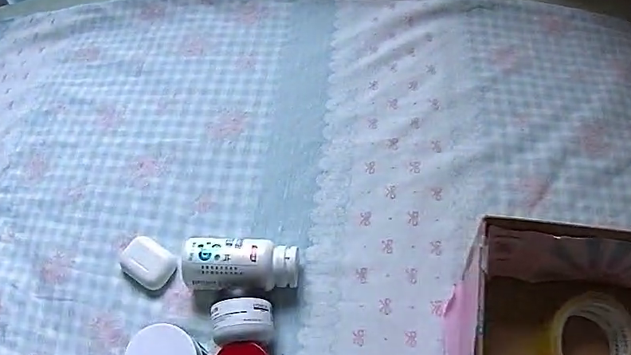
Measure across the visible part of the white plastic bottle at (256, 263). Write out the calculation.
Physical size ≈ 10.7 cm
Opposite edges: (182, 263), (298, 264)
Apparent size = √((298 - 182)² + (264 - 263)²) = 116 px
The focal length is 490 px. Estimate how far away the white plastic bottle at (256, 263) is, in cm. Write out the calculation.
Distance from the camera = focal length × physical size / apparent size = 490 × 10.7 / 116 = 45.2 cm
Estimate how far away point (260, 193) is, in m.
0.517
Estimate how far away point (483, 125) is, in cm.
51.5
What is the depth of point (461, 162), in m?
0.498
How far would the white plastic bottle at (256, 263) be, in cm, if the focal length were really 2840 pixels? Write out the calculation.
Distance from the camera = focal length × physical size / apparent size = 2840 × 10.7 / 116 = 262.0 cm
